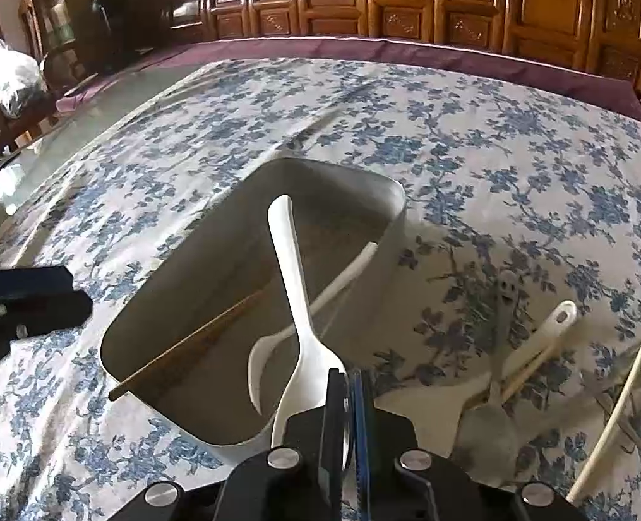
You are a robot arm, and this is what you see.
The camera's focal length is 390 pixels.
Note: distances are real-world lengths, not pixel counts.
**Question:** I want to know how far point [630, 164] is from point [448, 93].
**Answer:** 0.268 m

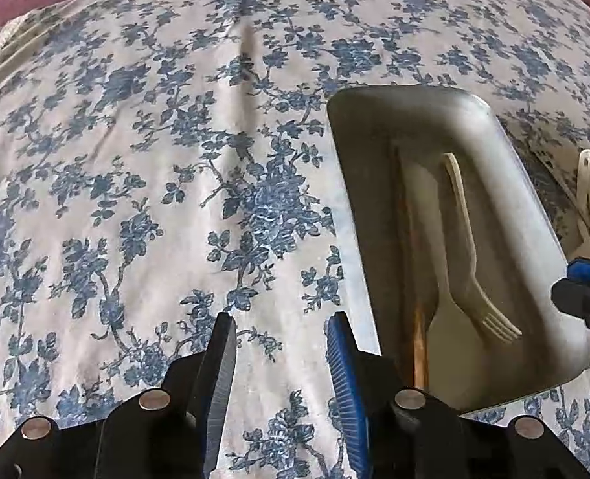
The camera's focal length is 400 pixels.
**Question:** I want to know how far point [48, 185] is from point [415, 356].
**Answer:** 0.298 m

